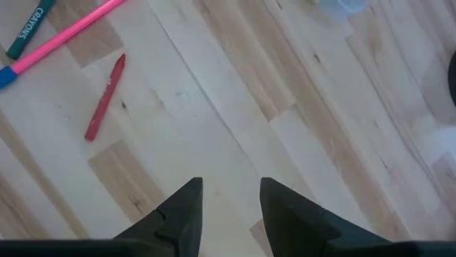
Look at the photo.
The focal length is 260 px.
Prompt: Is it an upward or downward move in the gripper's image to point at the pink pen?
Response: Up.

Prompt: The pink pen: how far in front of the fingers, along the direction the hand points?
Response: 4.8 inches.

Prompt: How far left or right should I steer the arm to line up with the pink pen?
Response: 7.1 inches left.

